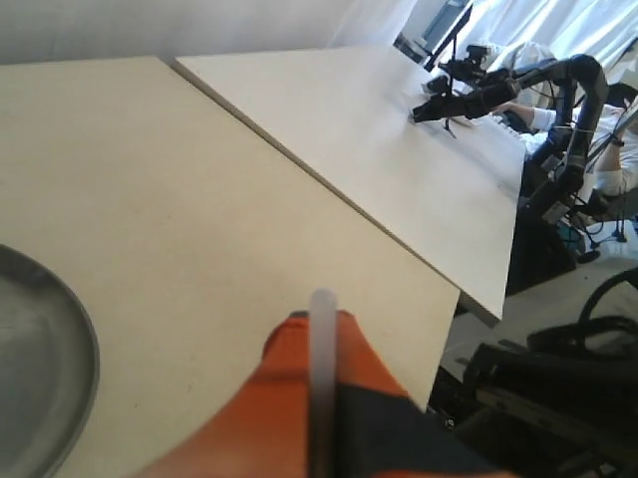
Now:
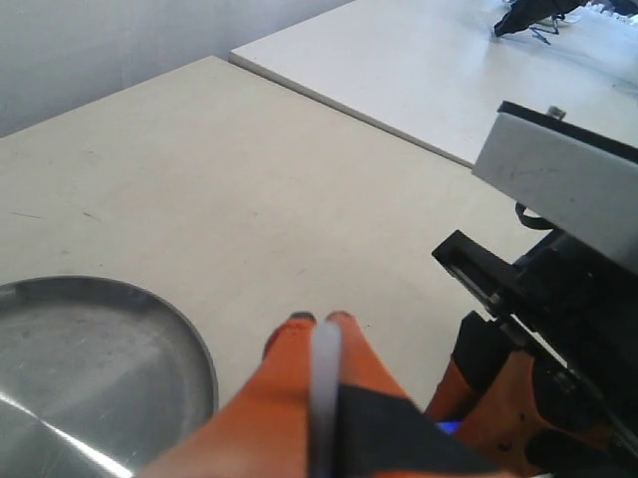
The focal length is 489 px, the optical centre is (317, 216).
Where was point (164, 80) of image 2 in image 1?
[100, 64]
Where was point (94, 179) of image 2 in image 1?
[3, 141]
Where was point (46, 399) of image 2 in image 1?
out of view
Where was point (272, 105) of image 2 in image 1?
[205, 119]
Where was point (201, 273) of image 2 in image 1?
[102, 261]
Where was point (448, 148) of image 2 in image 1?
[359, 202]
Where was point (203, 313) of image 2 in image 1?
[97, 301]
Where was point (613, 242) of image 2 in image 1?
moved
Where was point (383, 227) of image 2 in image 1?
[290, 258]
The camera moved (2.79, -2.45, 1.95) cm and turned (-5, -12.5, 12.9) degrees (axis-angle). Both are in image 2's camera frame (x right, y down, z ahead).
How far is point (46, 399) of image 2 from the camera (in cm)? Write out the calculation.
Same point in image 1: out of view, so can't triangulate
Estimated depth ≈ 37.4 cm
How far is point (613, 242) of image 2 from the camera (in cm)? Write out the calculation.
Same point in image 1: it moved, so can't triangulate
Estimated depth ≈ 17.8 cm
